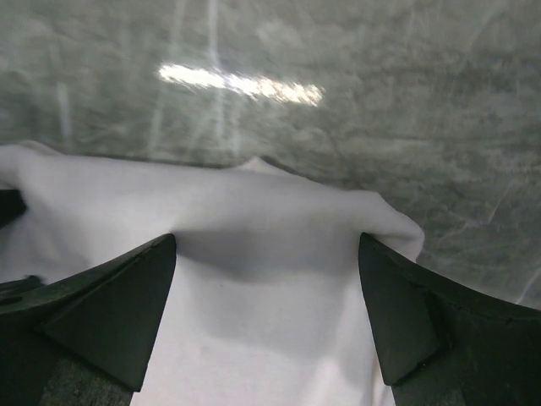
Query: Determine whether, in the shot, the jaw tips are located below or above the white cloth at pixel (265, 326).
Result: above
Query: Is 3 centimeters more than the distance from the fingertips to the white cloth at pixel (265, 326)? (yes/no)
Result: no
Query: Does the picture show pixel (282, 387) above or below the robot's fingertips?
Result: below
